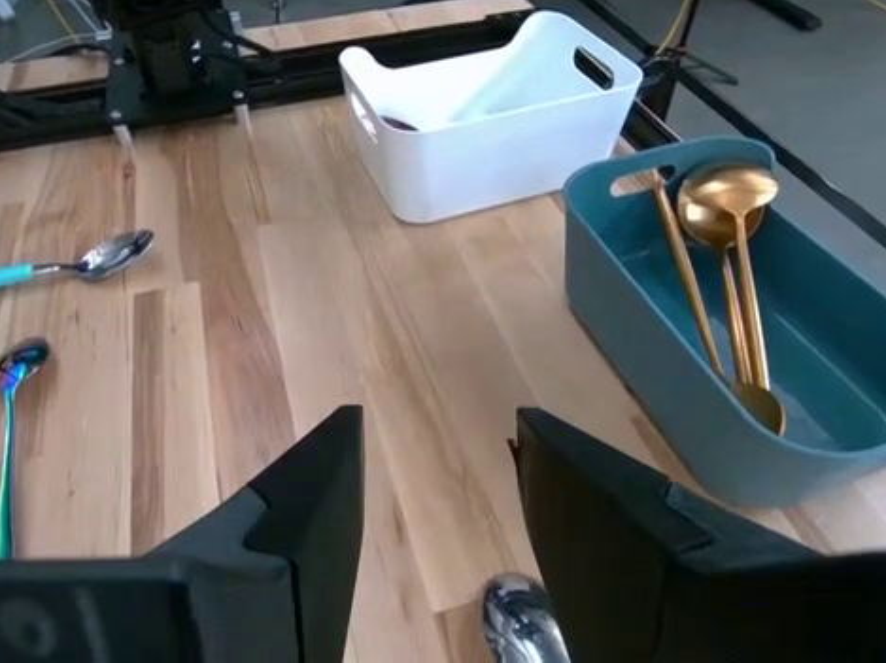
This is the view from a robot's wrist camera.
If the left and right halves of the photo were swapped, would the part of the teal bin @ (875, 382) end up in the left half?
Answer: yes
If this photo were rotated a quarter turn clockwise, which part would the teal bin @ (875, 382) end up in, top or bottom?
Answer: bottom
